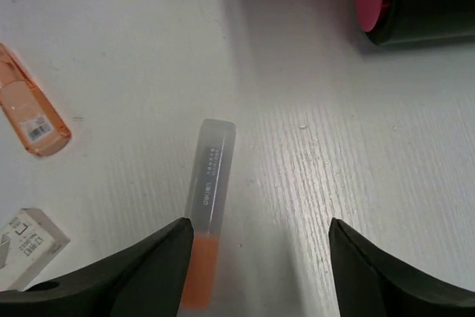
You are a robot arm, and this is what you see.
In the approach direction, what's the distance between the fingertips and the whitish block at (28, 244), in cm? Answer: About 1.9cm along the axis.
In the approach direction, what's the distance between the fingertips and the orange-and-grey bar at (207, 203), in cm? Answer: About 4.2cm along the axis.
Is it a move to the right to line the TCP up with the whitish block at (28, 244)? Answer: no
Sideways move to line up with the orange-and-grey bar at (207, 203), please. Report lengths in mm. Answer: About 35mm to the left.
